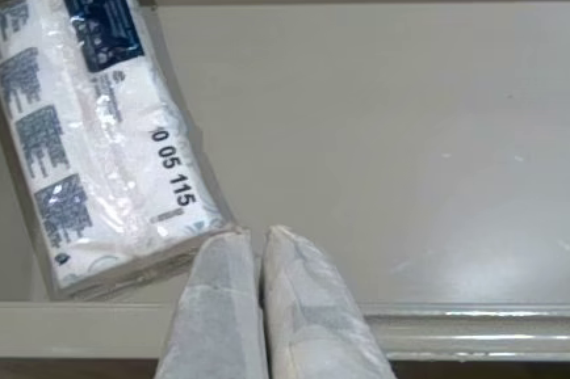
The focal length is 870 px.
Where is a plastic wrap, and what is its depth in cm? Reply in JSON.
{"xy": [129, 211], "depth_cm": 48.8}
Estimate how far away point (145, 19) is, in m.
0.56
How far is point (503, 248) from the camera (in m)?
0.51
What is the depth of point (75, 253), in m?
0.49
